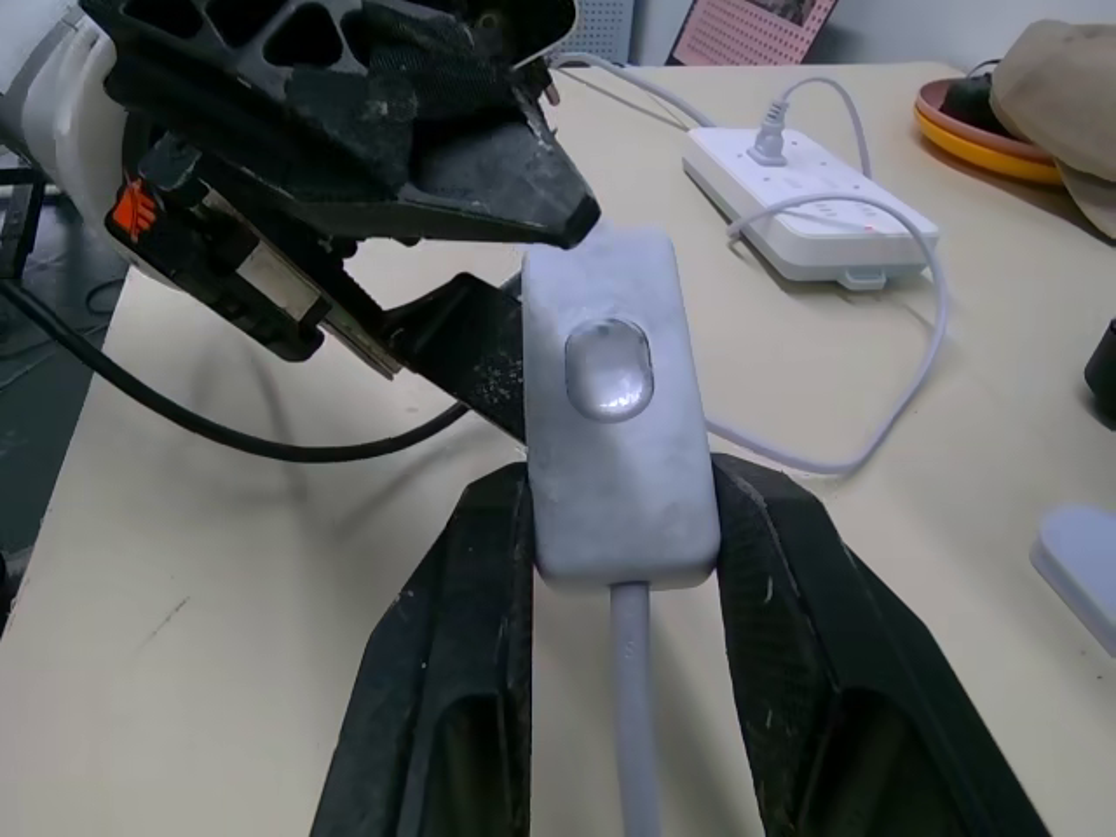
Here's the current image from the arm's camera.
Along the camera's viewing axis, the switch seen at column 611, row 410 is 9.4 cm out.
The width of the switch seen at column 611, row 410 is 1.2 cm.
